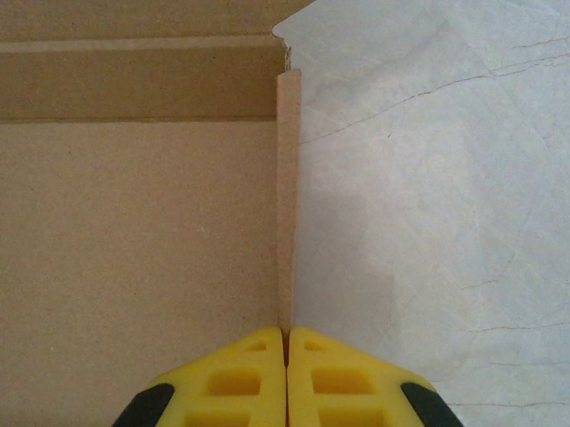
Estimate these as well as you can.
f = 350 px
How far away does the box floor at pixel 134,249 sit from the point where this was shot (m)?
The box floor at pixel 134,249 appears at a camera distance of 0.131 m.

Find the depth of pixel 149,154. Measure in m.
Measured from the camera, pixel 149,154 is 0.131 m away.

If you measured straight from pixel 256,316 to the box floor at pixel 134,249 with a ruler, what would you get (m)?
The vector from pixel 256,316 to the box floor at pixel 134,249 has a length of 0.052 m.

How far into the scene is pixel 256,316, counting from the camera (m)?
The camera's distance to pixel 256,316 comes out to 0.126 m.

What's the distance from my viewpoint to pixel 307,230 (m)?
Relative to the camera, pixel 307,230 sits at a depth of 0.132 m.

